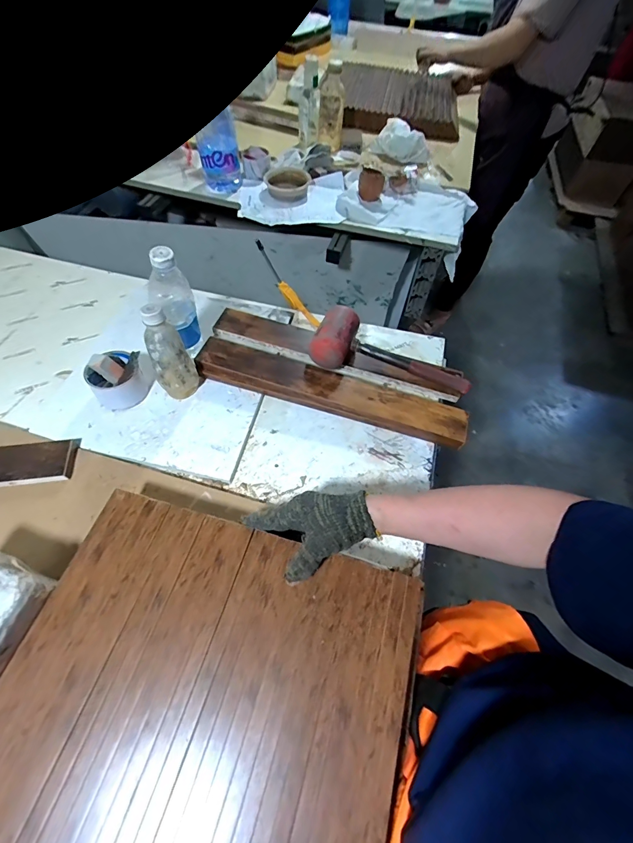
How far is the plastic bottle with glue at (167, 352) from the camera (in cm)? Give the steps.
Edge pixels: (141, 307), (190, 396)
True size ≈ 15.8 cm
Size in pixels = √((190 − 141)² + (396 − 307)²) = 102 px
Focal length ≈ 370 px
Distance from the camera = focal length × true size / size in pixels = 370 × 15.8 / 102 = 57.3 cm
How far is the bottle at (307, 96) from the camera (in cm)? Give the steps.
Edge pixels: (309, 56), (309, 147)
True size ≈ 26.4 cm
Size in pixels = 147 − 56 = 91 px
Distance from the camera = focal length × true size / size in pixels = 370 × 26.4 / 91 = 107.3 cm
